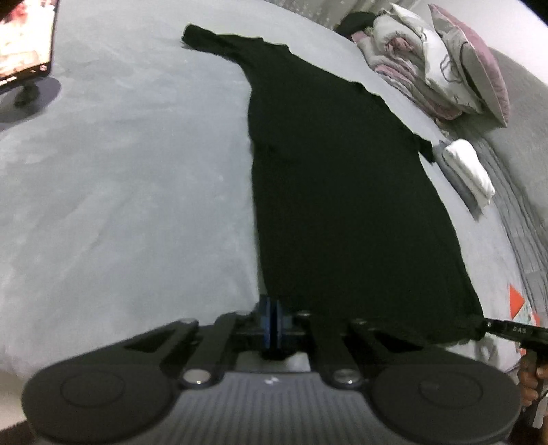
With the grey bed located at (119, 165) as zero, what's the depth of the black long-sleeved garment located at (341, 191)? [centimeters] A rough figure will do. Answer in JSON.
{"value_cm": 9}
With point (173, 157) as zero, what's the depth of point (350, 136)? [centimeters] A rough figure will do. Answer in JSON.
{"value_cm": 14}
With point (117, 167) as zero, what's the depth of point (349, 288)? [centimeters] A rough figure will do. Answer in JSON.
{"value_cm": 4}
camera distance: point (478, 219) less than point (357, 104)? Answer in JSON.
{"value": false}
Point (257, 42) is how far from the camera? [centimeters] A rough figure will do. Answer in JSON.
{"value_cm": 38}
If you measured straight from the grey bed located at (119, 165) to the black long-sleeved garment located at (341, 191) with a ruler, what would you get? [centimeters] A rough figure will do. Answer in JSON.
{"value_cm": 20}
